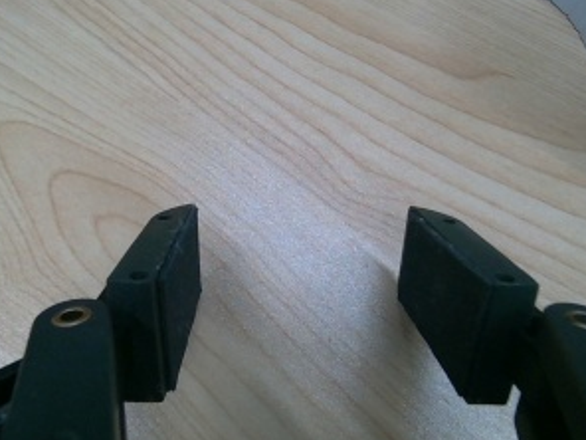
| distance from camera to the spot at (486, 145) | 136 millimetres |
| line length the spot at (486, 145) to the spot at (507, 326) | 81 millimetres |
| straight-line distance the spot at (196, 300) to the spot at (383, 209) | 56 millimetres |
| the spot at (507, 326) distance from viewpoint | 70 millimetres |
